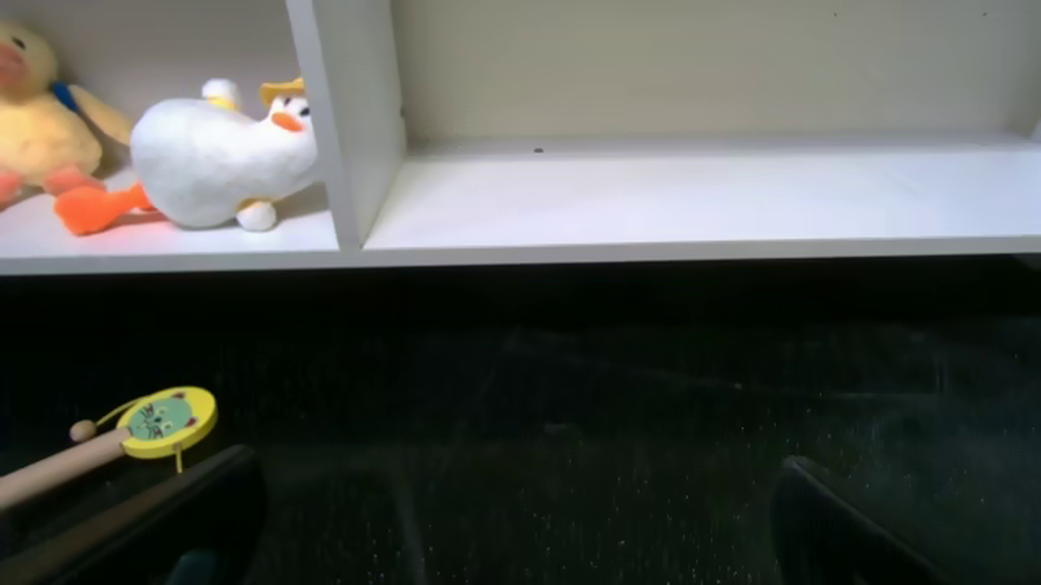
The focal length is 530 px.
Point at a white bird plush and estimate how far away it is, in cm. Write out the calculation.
Pixel: (222, 163)
Edge pixels: (184, 100), (187, 227)
Apparent size = sqrt((187 - 184)^2 + (227 - 100)^2) = 127 px
True size ≈ 7.5 cm
Distance from the camera = focal length * true size / apparent size = 530 * 7.5 / 127 = 31.3 cm
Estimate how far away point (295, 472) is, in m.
0.283
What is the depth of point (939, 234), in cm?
31.3
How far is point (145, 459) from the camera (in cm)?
29.0
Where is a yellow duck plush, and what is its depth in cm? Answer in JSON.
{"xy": [49, 140], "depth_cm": 38.0}
